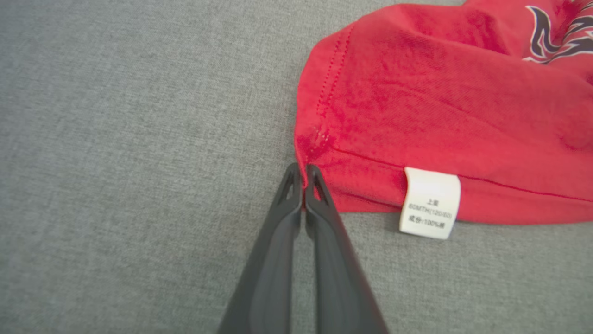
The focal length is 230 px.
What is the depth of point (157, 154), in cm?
10.4
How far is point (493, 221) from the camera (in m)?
0.112
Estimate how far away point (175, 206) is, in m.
0.098
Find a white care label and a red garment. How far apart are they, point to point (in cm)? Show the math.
White care label: at (433, 195), depth ≈ 10.0 cm
Red garment: at (445, 89), depth ≈ 10.5 cm
Offset across the image ≈ 5.0 cm
Depth offset = 10.5 - 10.0 = 0.5 cm
Straight-line distance = √(offset across the image² + depth offset²) = √(5.0² + 0.5²) = 5.0 cm
